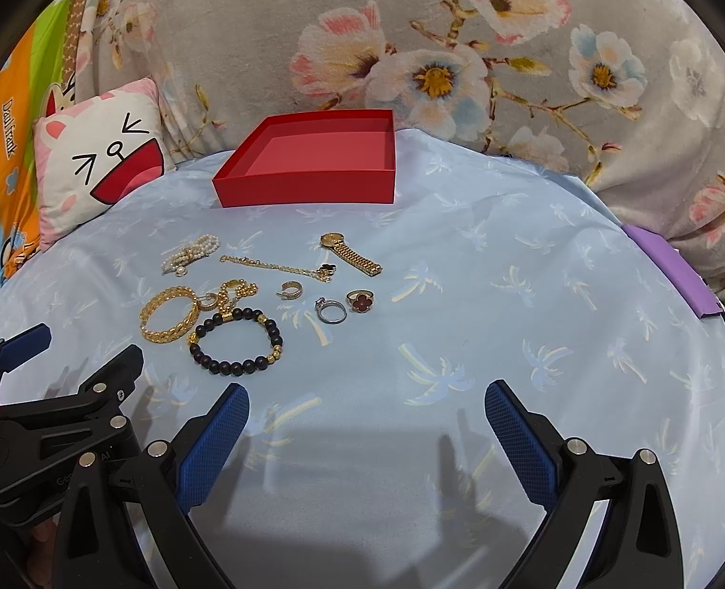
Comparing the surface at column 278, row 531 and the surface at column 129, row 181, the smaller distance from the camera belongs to the surface at column 278, row 531.
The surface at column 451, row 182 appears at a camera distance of 38 cm.
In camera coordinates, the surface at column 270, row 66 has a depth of 41 cm.
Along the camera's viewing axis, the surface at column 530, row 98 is 36 cm out.
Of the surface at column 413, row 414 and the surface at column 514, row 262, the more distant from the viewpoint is the surface at column 514, row 262.
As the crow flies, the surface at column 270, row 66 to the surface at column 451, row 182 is 41 cm.
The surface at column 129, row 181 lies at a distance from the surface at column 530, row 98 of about 79 cm.
